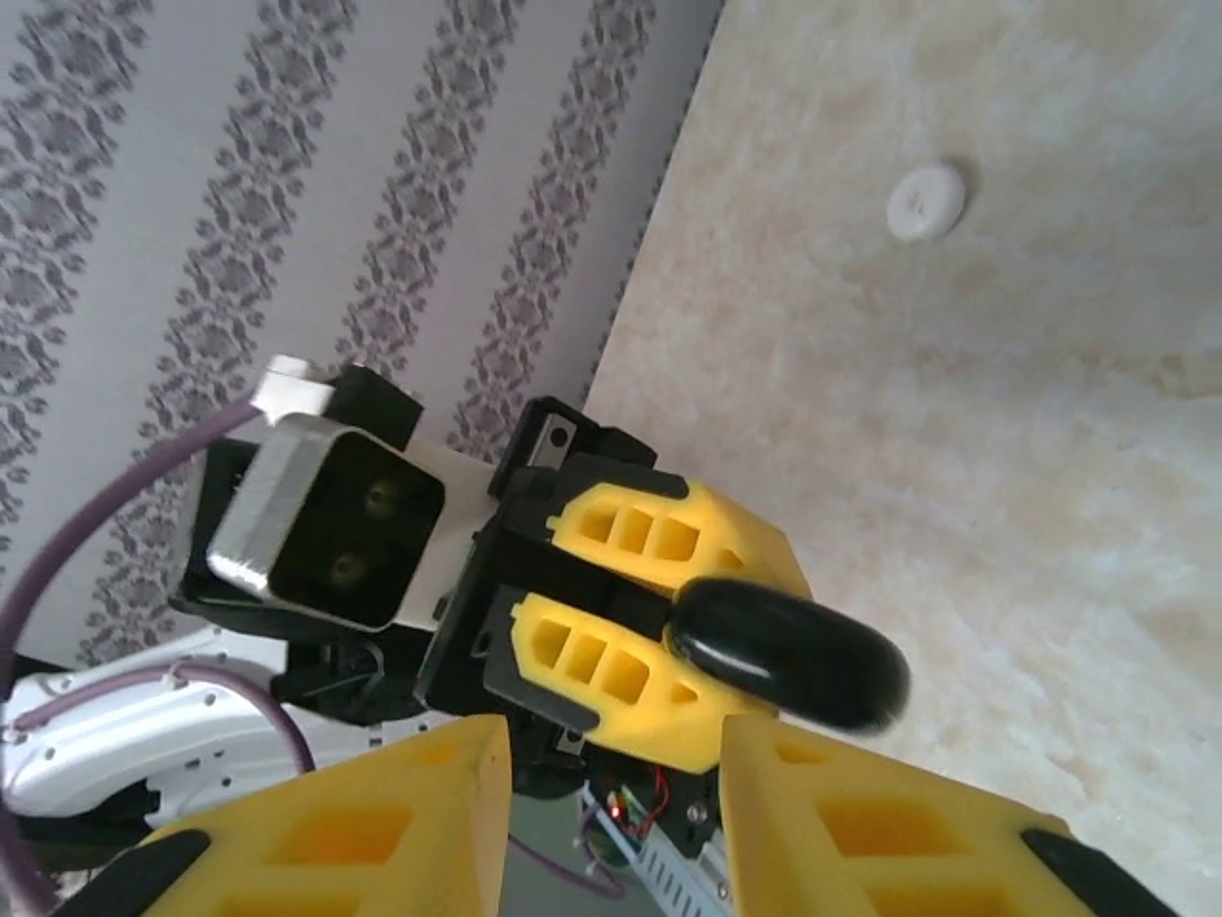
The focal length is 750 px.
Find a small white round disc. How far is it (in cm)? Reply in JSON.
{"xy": [927, 201], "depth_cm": 45.9}
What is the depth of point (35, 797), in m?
0.36
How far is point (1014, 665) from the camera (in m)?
0.38
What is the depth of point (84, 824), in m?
0.40
